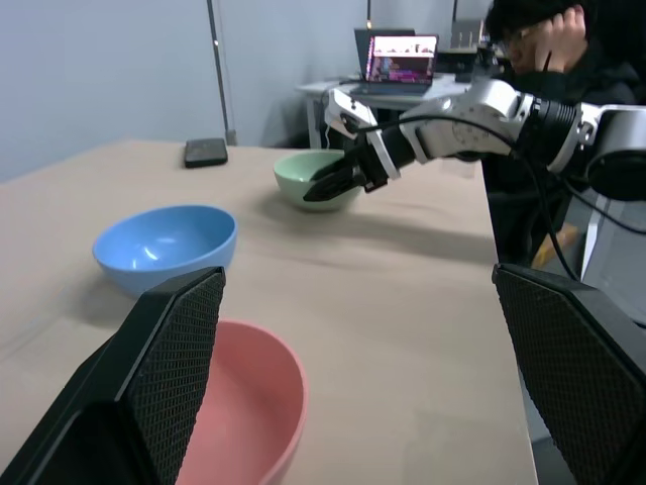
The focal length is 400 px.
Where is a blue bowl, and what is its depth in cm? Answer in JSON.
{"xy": [159, 245], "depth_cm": 41.6}
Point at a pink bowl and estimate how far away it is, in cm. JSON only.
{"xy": [247, 431], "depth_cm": 24.5}
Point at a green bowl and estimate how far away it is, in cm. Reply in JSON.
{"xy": [295, 169], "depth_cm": 61.3}
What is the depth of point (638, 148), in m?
0.322
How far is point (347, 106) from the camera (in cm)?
46.0
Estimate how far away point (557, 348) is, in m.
0.075
